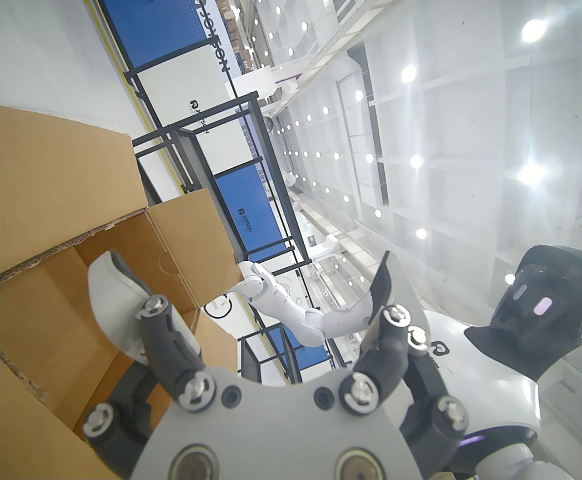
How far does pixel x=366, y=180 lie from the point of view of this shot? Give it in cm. 612.0 cm.
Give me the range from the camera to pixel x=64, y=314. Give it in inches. 12.3 in.
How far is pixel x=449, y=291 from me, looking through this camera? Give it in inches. 190.5 in.
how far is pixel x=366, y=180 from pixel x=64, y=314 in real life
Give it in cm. 673.4 cm.
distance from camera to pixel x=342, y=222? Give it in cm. 761.8 cm.
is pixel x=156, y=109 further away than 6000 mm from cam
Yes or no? No.
